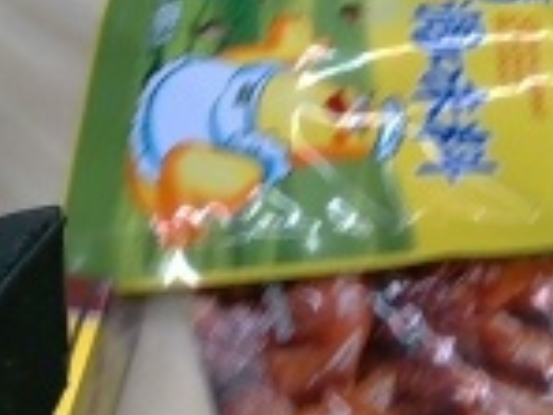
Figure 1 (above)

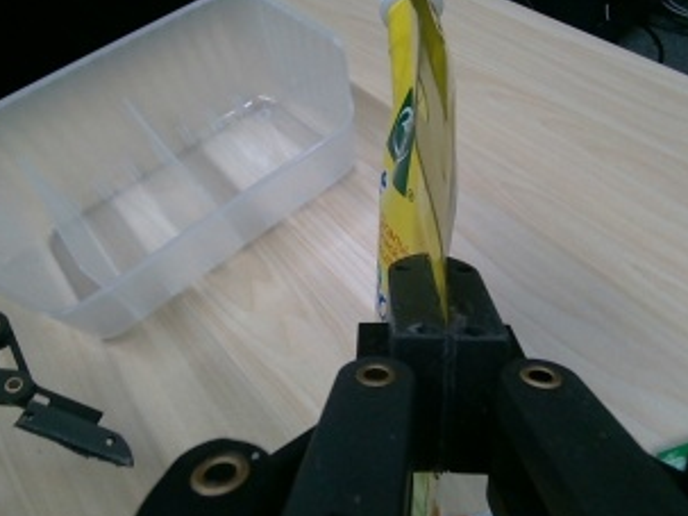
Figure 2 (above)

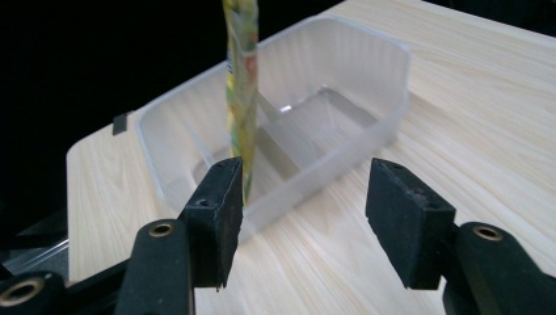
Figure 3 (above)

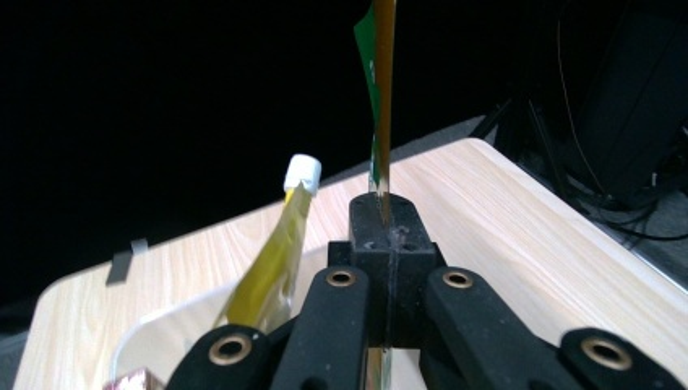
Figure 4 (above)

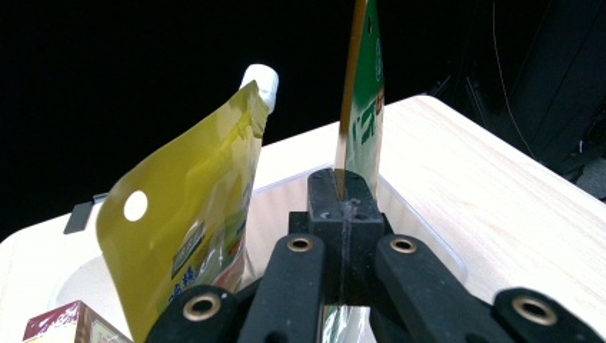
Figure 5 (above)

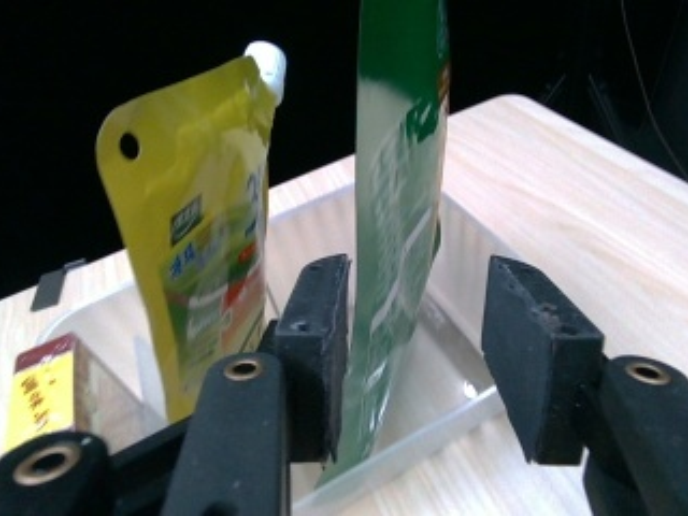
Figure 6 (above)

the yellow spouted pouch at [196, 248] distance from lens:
15.2 cm
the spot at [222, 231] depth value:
16.8 cm
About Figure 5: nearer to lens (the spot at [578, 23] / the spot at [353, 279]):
The spot at [353, 279]
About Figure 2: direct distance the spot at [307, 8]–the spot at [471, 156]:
27.3 cm
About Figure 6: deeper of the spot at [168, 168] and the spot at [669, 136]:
The spot at [669, 136]
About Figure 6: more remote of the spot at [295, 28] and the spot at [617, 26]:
The spot at [617, 26]
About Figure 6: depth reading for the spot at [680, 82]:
110.7 cm
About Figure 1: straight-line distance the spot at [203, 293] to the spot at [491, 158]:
8.3 cm
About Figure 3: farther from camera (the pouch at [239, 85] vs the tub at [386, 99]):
The tub
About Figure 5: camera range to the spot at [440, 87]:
130.0 cm
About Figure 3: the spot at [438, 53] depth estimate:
37.3 cm
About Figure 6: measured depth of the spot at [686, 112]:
113.1 cm
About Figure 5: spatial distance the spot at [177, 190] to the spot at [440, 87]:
140.8 cm
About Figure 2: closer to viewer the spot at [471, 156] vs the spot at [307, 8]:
The spot at [471, 156]
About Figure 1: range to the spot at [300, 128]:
22.1 cm
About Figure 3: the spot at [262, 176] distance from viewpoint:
31.3 cm
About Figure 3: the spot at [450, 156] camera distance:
27.1 cm
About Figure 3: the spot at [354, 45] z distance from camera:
30.0 cm
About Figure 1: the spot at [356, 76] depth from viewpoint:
22.5 cm
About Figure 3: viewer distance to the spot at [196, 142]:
32.8 cm
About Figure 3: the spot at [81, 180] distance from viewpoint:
37.6 cm
